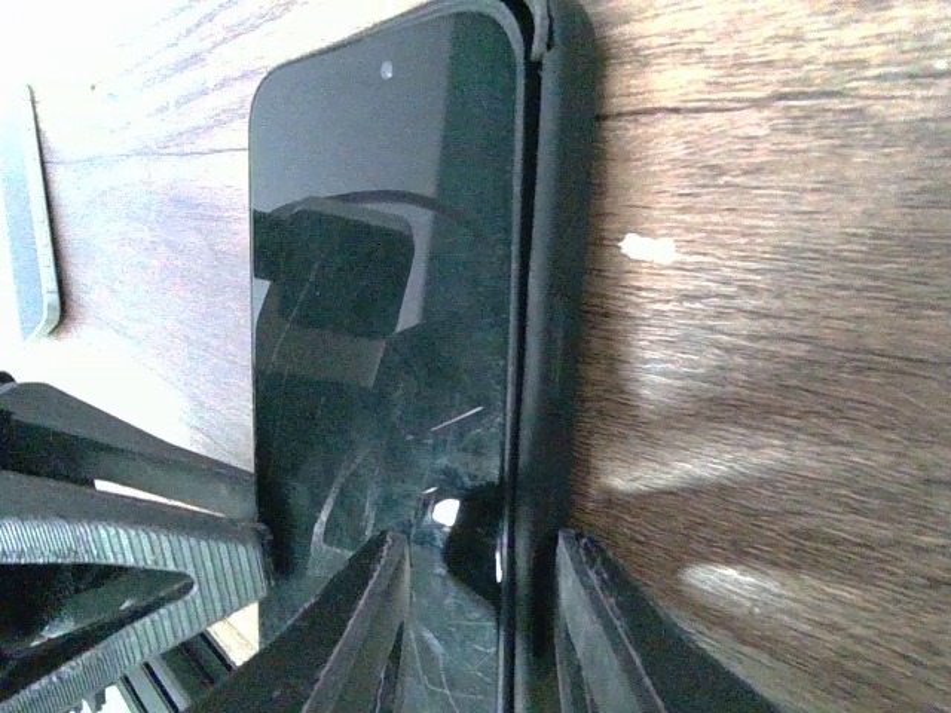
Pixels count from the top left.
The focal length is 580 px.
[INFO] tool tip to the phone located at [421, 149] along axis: 2.5 cm
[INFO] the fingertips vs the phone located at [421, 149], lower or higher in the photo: lower
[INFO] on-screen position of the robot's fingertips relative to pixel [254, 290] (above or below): below
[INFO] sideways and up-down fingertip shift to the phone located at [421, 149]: 1.0 cm left, 6.2 cm up
